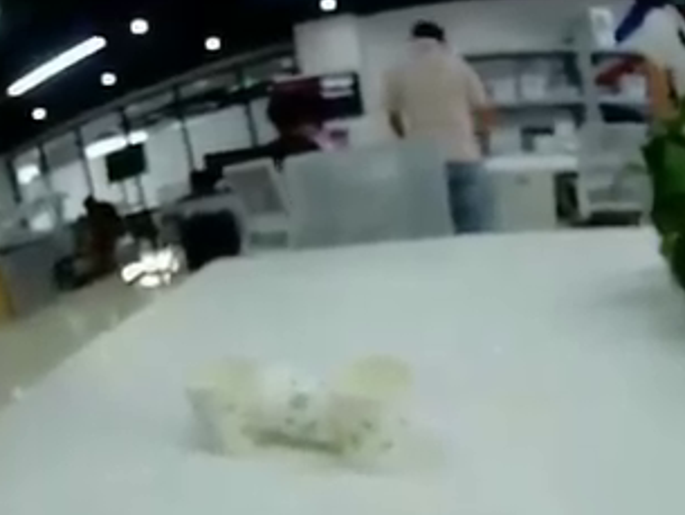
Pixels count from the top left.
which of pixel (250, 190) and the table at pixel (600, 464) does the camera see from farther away Pixel (250, 190).
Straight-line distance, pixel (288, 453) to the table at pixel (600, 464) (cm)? 29.0 centimetres.
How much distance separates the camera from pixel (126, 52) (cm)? 492.2 centimetres.
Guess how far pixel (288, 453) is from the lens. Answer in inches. 16.7 inches.
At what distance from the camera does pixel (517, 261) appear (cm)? 92.5 centimetres.
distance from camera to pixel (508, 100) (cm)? 464.0 centimetres.
